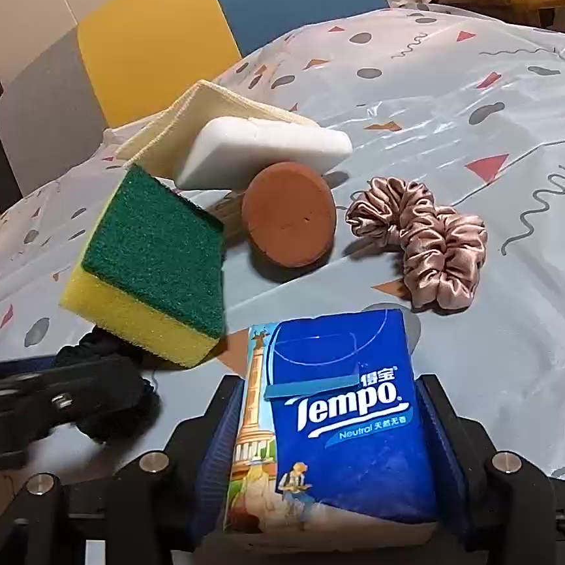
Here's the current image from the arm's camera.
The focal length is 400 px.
Told to pick the object farther left in the photo, which should the robot choose: the green-and-yellow sponge at (148, 272) or the pink scrunchie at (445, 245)? Answer in JSON.
Answer: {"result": "the green-and-yellow sponge"}
Were the photo reflected across its vertical midline, where would the pink scrunchie end up, right or left? Answer in JSON.
Answer: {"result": "left"}
To crop the blue Tempo tissue pack out of the photo while keeping the pink scrunchie, which edge should you trim from: bottom or top? Answer in JSON.
Answer: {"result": "bottom"}
Camera's view: is rightward or leftward the way to push the green-and-yellow sponge at (148, 272) so it ends up touching the blue Tempo tissue pack? Answer in JSON.
Answer: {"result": "rightward"}
Treating the image as a 2D array with row 0 at the bottom, is the blue Tempo tissue pack in a higher-numbered row than the green-and-yellow sponge at (148, 272)? Answer in JSON.
Answer: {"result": "no"}
